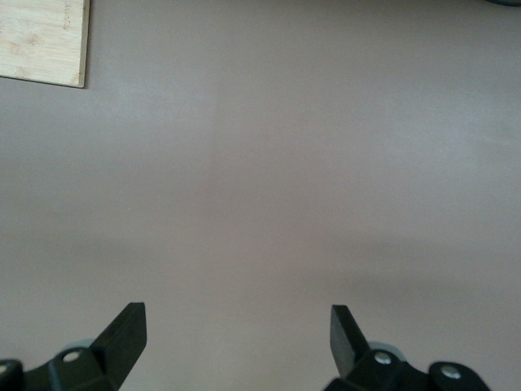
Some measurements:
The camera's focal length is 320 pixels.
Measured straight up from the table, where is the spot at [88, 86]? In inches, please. 0.0
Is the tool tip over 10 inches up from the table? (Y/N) Y
